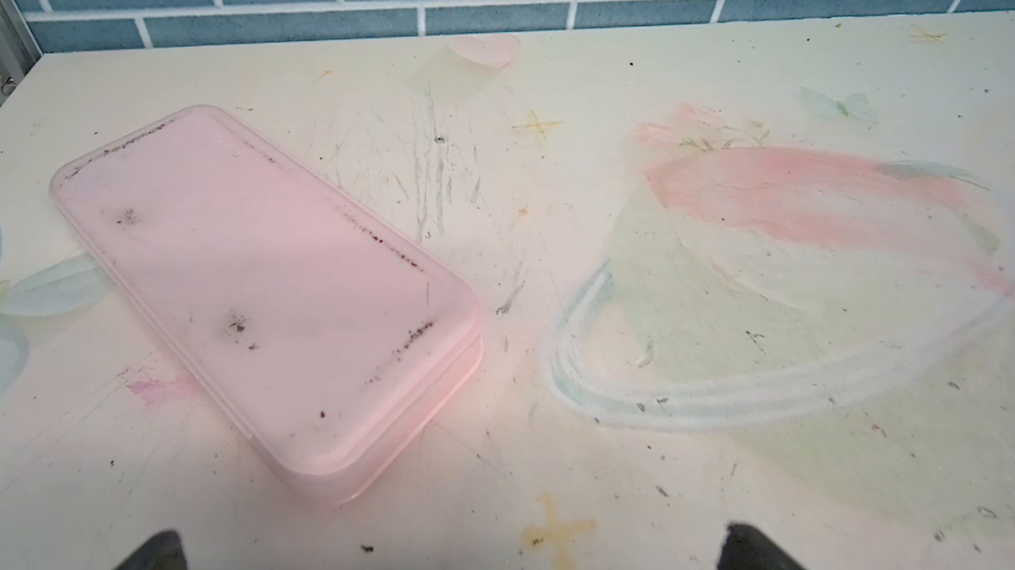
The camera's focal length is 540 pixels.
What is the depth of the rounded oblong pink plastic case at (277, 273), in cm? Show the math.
Real span ≈ 8.9 cm
Endpoints: (178, 359), (358, 204)
Span in the image = √((358 − 178)² + (359 − 204)²) = 238 px
Depth = focal length × real span / span in the image = 540 × 8.9 / 238 = 20.2 cm
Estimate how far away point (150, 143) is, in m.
0.267
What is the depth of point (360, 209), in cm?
23.5
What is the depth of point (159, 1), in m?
0.404
